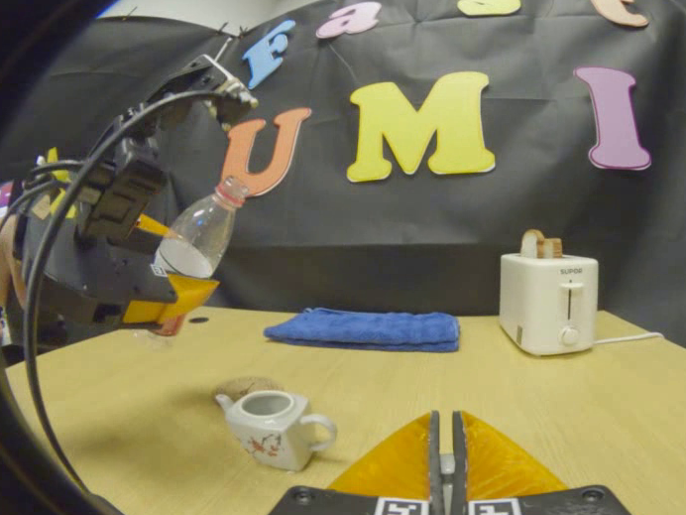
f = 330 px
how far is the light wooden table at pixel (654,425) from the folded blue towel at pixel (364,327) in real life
About 0.482 m.
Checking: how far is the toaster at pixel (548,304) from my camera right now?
Maybe 0.368 m.
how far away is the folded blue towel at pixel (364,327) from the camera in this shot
0.563 m from the camera.
